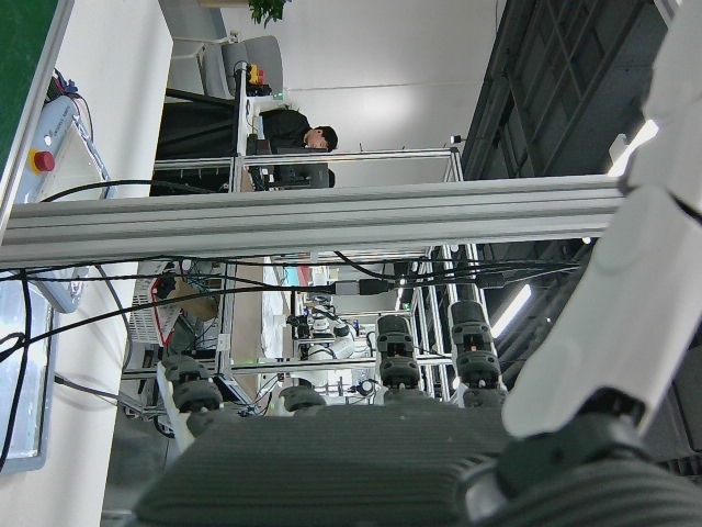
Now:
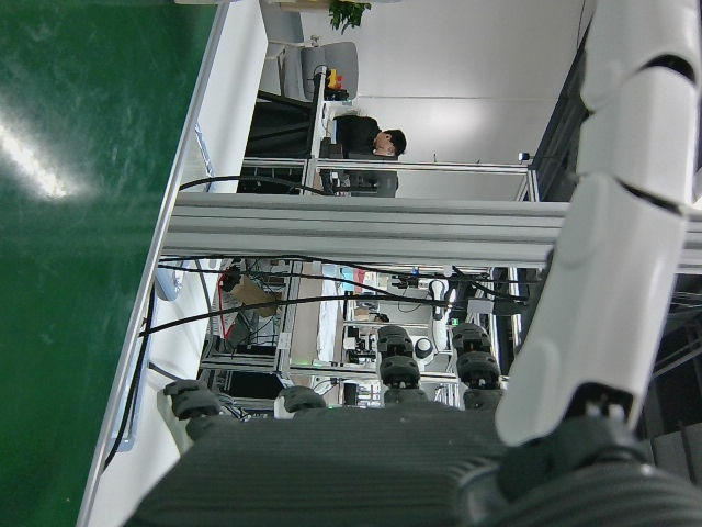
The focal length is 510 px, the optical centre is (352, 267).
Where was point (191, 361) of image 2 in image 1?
[111, 373]
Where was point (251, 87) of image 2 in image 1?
[156, 88]
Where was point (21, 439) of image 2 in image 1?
out of view
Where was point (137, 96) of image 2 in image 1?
out of view
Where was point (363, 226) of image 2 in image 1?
[228, 221]
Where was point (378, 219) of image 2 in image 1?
[243, 212]
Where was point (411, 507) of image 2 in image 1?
on the gripper
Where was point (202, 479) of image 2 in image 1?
on the gripper
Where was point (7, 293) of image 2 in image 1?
out of view
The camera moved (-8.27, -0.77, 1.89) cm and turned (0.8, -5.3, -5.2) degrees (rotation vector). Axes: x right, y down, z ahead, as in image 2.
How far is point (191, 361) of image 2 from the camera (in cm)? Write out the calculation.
Match in image 1: (111, 373)
Lens distortion: small
Corrected for the turn = (111, 373) rotated by (-0.8, 5.3, 5.2) degrees = (157, 357)
Disparity in x = 157 − 191 = -34 px
Pixels from centre = 157 − 352 = -195 px
Depth = (focal length × move right − pixels from centre × move ahead) ÷ disparity = (510 × (-8.27) − (-195) × 1.89) ÷ (-34) = (-4217.7 − (-368.55)) ÷ (-34) = -3849.15 ÷ (-34) = 113.2 cm
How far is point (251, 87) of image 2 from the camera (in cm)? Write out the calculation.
Match in image 1: (156, 88)
Lens distortion: small
Corrected for the turn = (156, 88) rotated by (-0.8, 5.3, 5.2) degrees = (225, 87)
Disparity in x = 225 − 251 = -26 px
Pixels from centre = 225 − 352 = -127 px
Depth = (focal length × move right − pixels from centre × move ahead) ÷ disparity = (510 × (-8.27) − (-127) × 1.89) ÷ (-26) = (-4217.7 − (-240.03)) ÷ (-26) = -3977.67 ÷ (-26) = 153.0 cm
